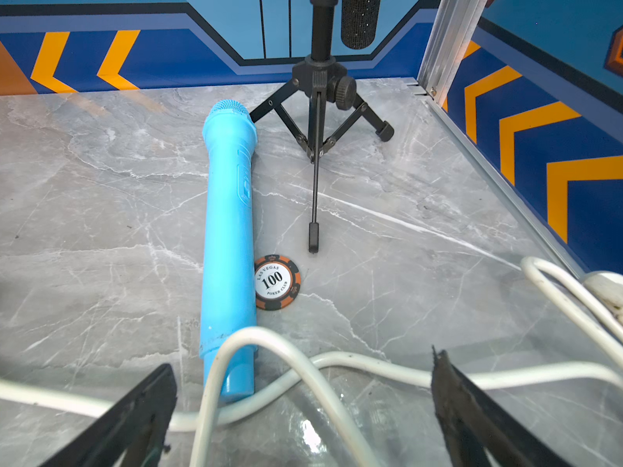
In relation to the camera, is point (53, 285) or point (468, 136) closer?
point (53, 285)

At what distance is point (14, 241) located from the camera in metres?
0.20

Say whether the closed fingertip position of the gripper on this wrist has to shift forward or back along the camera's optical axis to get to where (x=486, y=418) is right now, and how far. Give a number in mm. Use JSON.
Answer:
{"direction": "back", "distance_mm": 25}

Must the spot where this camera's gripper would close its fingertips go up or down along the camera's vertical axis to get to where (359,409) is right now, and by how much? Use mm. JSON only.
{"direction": "down", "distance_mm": 42}

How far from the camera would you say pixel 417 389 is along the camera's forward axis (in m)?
0.15

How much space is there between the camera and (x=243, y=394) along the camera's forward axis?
13.5 centimetres

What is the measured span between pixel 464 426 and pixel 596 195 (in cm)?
28.6

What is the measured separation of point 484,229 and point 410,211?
0.06m

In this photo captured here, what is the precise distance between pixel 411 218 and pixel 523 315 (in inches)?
3.90

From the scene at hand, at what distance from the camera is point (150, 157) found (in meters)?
0.26

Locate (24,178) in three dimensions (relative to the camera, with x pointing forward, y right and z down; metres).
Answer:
(0.236, -0.268, -0.048)

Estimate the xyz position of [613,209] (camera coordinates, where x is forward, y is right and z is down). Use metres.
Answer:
(0.237, 0.266, -0.020)

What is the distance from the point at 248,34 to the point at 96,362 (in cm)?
38.8

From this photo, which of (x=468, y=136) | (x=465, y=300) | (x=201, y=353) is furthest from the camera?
(x=468, y=136)

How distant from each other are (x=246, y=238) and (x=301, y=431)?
0.11 m

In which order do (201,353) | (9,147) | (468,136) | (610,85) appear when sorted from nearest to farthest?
(201,353)
(610,85)
(9,147)
(468,136)

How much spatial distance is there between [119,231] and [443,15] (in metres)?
0.48

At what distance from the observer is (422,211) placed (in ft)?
0.78

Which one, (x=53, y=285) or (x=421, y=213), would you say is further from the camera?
(x=421, y=213)

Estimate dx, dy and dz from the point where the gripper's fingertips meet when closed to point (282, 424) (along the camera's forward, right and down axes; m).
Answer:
(0.044, -0.014, 0.045)

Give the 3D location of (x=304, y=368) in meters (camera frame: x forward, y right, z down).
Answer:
(0.110, -0.003, 0.052)

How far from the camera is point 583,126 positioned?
0.825 ft

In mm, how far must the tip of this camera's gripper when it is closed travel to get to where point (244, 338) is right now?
35

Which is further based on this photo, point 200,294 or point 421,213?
point 421,213

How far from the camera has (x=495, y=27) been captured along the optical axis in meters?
0.33

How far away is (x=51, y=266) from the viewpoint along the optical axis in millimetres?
187

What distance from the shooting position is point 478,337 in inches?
6.88
